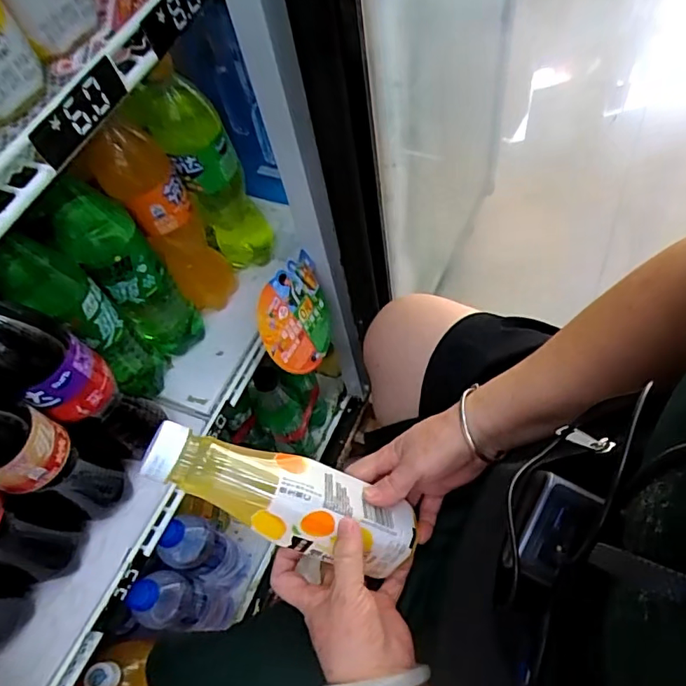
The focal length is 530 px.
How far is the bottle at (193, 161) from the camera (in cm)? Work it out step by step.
Opposite edges: (148, 74), (271, 258)
True size ~ 22.9 cm
Size in the image = sqrt((271 - 148)**2 + (258 - 74)**2) = 221 px
Distance from the camera = focal length * true size / size in the image = 530 * 22.9 / 221 = 54.9 cm
